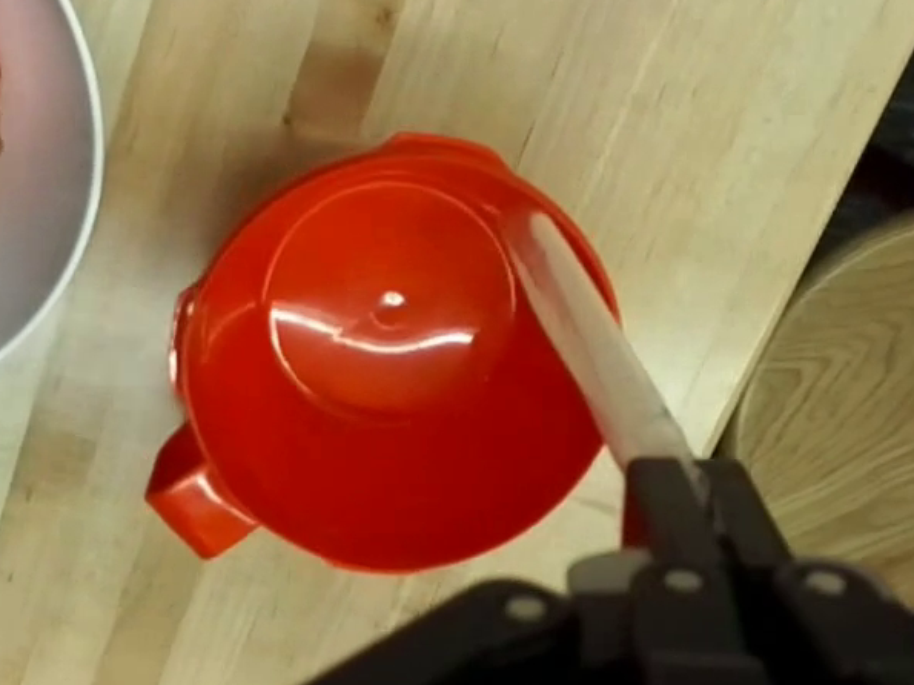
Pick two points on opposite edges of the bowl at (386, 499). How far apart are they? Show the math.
Physical size ≈ 14.9 cm
Edge pixels: (365, 571), (409, 134)
Size in the image = √((409 - 365)² + (571 - 134)²) = 439 px
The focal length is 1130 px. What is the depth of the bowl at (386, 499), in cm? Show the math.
Distance from the camera = focal length × physical size / size in the image = 1130 × 14.9 / 439 = 38.4 cm
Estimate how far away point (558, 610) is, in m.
0.12
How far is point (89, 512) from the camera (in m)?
0.44
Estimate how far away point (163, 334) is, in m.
0.42
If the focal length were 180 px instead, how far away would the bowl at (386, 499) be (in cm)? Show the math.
Distance from the camera = focal length × physical size / size in the image = 180 × 14.9 / 439 = 6.1 cm
